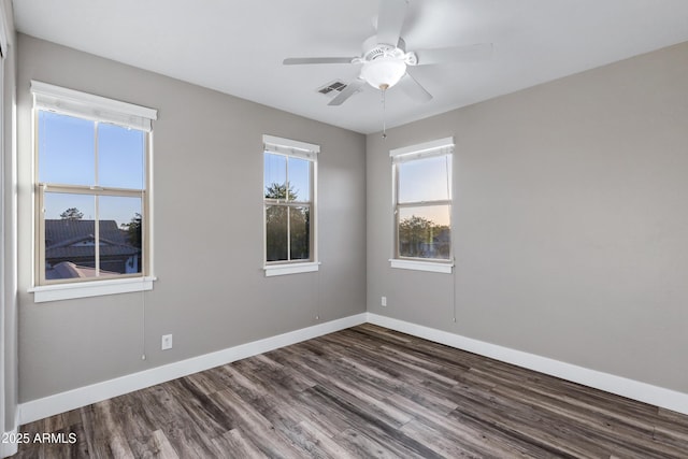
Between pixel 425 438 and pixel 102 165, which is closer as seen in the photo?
pixel 425 438

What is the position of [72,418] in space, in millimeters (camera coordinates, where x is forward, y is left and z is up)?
(2395, 1923, -1341)

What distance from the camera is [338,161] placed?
4477 mm

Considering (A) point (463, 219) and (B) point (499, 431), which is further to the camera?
(A) point (463, 219)

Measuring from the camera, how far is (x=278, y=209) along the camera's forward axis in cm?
393

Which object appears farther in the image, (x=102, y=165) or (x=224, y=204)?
(x=224, y=204)

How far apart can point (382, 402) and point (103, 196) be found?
276cm

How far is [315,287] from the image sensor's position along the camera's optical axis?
421cm

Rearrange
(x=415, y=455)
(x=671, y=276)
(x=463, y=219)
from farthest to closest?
(x=463, y=219) → (x=671, y=276) → (x=415, y=455)

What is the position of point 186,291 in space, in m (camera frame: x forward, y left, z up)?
(3.11, 1.45, -0.57)

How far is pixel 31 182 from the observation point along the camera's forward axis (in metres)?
2.38

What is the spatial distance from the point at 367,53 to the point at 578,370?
3146mm

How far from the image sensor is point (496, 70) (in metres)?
2.89

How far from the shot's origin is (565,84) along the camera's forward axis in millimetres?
3025

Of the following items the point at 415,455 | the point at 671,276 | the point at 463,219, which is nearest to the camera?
the point at 415,455

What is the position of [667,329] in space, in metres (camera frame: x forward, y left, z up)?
(2.58, -2.46, -0.76)

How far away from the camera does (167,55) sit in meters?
2.67

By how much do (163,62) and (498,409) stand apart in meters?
3.80

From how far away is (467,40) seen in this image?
7.97ft

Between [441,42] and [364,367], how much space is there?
2.88 m

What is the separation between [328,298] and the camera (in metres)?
4.37

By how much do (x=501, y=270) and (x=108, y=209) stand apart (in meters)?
3.67

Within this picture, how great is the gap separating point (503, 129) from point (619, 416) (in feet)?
8.55
